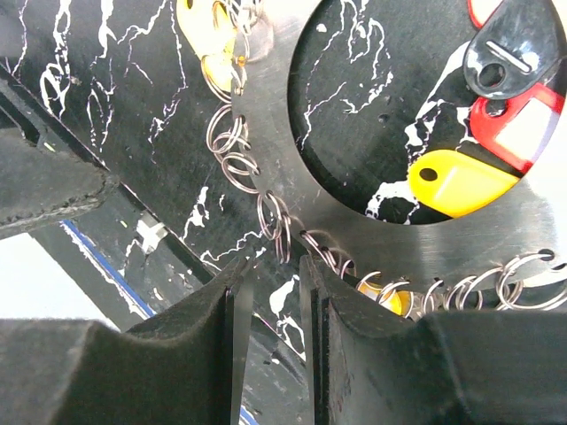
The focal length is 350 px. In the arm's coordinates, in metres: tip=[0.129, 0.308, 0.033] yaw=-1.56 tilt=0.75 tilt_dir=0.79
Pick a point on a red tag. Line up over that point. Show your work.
Red tag: pixel (516, 136)
Spot straight below the gripper: (289, 238)
Offset right in the image ≈ 0.081 m
Offset up in the image ≈ 0.055 m
Image right, in the arm's axes = (cos(yaw), sin(yaw)) = (cos(-1.56), sin(-1.56)) = (0.011, -1.000)
Image up, in the arm's axes = (-sin(yaw), cos(yaw)) = (1.000, 0.011)
Move = offset right × image right + offset up × image up = 0.081 × (0.011, -1.000) + 0.055 × (1.000, 0.011) = (0.056, -0.080) m
New position = tip + move = (0.129, 0.308) + (0.056, -0.080) = (0.185, 0.228) m
Distance to move = √(0.056² + (-0.080)²) = 0.098 m
Lined up to begin with (within 0.02 m)? 0.098 ≥ 0.02, so no
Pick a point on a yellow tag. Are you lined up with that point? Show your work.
Yellow tag: pixel (454, 183)
Spot straight below the gripper: (289, 238)
Offset right in the image ≈ 0.065 m
Offset up in the image ≈ 0.038 m
Image right, in the arm's axes = (cos(yaw), sin(yaw)) = (cos(-1.56), sin(-1.56)) = (0.011, -1.000)
Image up, in the arm's axes = (-sin(yaw), cos(yaw)) = (1.000, 0.011)
Move = offset right × image right + offset up × image up = 0.065 × (0.011, -1.000) + 0.038 × (1.000, 0.011) = (0.039, -0.065) m
New position = tip + move = (0.129, 0.308) + (0.039, -0.065) = (0.168, 0.243) m
Distance to move = √(0.039² + (-0.065)²) = 0.076 m
Lined up (within 0.02 m)? 0.076 ≥ 0.02, so no
